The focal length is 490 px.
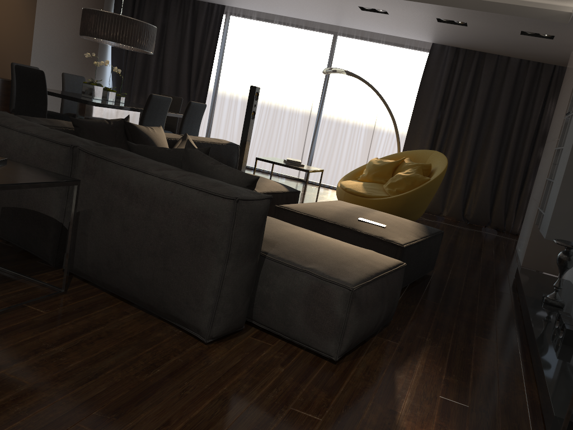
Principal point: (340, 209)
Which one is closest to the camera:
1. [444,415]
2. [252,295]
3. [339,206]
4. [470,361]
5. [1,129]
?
[444,415]

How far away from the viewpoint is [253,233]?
2173 mm

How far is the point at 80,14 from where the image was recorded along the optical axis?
306 inches

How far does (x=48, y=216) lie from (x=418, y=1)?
4217mm

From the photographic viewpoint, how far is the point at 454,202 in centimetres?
758

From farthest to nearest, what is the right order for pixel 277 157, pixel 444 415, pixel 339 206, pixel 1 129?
pixel 277 157 > pixel 339 206 > pixel 1 129 > pixel 444 415

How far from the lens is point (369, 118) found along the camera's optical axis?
7984 mm

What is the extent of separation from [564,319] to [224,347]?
2.07 meters

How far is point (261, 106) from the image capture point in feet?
27.4

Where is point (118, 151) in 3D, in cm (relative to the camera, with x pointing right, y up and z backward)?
(-112, 30, -249)

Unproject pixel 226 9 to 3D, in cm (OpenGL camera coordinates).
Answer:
(-190, 335, -821)

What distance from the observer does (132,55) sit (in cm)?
846

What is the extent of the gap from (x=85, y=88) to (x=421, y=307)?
4.56 m

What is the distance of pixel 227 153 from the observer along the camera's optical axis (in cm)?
478

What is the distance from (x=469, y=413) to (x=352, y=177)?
15.2 ft

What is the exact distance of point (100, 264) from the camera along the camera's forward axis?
7.86 ft

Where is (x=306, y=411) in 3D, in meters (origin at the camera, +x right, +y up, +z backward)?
(-0.13, -0.76, -1.85)

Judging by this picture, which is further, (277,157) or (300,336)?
(277,157)

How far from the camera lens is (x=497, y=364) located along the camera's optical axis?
2643 millimetres

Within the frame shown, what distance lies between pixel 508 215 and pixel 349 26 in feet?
12.2

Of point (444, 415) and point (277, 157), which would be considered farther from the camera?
point (277, 157)

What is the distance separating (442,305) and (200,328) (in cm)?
184
